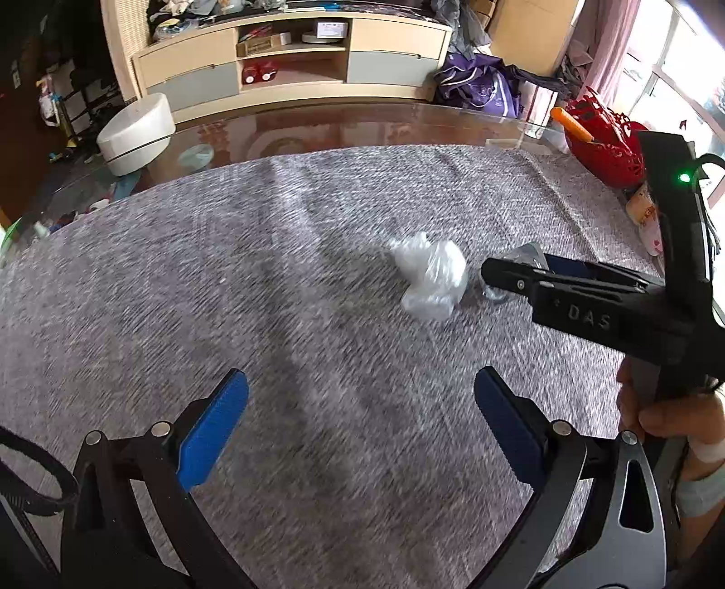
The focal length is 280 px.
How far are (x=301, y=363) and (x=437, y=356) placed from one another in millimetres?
81

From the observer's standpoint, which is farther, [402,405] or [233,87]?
[233,87]

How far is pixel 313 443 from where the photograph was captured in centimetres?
13.2

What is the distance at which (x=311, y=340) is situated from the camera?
160 mm

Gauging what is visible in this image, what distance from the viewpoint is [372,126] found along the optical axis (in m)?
0.294

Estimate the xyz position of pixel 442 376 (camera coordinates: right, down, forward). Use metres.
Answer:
(0.048, 0.051, 0.158)

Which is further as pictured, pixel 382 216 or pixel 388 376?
pixel 382 216

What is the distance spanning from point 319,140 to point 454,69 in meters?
1.359

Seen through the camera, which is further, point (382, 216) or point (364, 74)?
point (364, 74)

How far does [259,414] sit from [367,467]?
0.066 m

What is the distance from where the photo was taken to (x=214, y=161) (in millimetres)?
240

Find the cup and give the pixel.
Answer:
(526,258)

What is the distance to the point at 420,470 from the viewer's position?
0.130m

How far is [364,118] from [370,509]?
15.12 inches

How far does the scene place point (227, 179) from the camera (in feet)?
0.718

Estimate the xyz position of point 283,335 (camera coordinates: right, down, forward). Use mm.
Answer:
(-47, 26, 160)

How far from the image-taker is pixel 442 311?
0.507 ft

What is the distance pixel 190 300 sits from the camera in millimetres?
162
